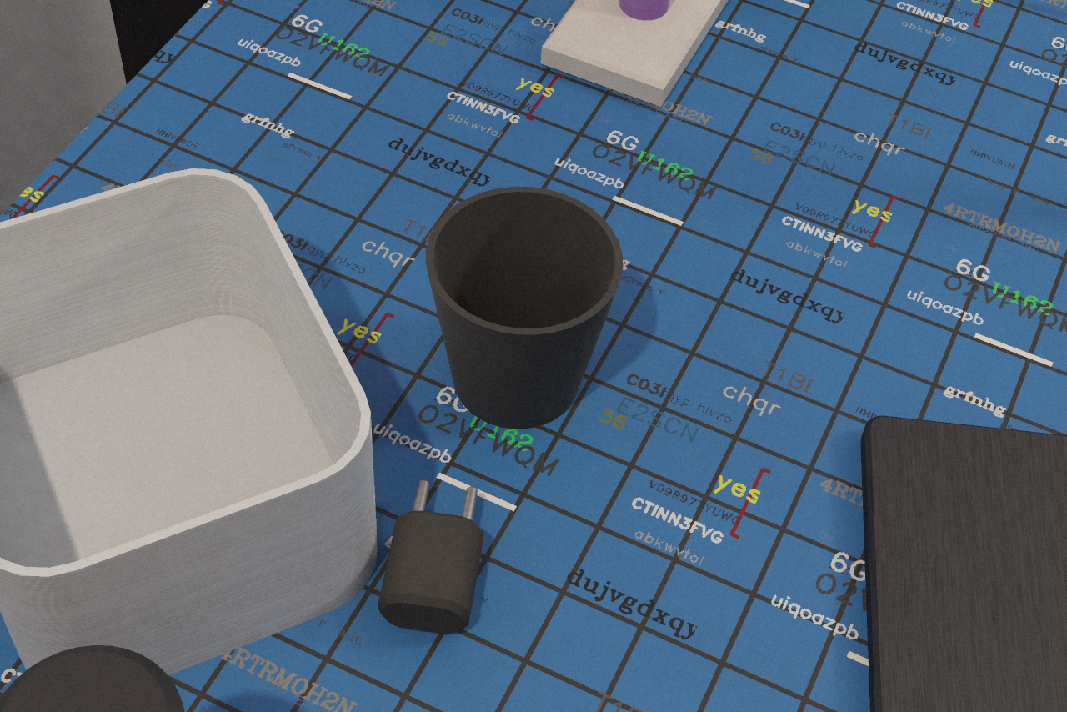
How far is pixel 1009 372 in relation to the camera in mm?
692

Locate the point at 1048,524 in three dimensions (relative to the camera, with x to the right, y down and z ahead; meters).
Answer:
(0.202, 0.066, 0.630)

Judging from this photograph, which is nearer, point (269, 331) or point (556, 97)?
point (269, 331)

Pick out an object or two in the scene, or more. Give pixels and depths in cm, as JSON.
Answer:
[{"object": "plug", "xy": [432, 568], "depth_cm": 59.0}]

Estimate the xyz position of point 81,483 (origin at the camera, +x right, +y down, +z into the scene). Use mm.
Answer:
(-178, 50, 630)

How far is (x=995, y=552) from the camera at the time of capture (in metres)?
0.62

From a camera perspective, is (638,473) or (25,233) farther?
(638,473)

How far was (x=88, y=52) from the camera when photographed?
127.1cm

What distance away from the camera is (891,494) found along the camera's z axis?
25.00 inches

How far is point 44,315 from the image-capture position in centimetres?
64.1

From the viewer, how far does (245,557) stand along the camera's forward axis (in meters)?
0.55

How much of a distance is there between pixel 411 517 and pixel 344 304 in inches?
5.10

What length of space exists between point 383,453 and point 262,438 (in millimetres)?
49

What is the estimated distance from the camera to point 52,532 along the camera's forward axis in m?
0.62

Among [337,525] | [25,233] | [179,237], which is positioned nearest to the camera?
[337,525]

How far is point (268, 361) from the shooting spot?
0.67m

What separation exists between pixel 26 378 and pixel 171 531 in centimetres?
17.4

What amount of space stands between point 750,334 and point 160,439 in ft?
0.83
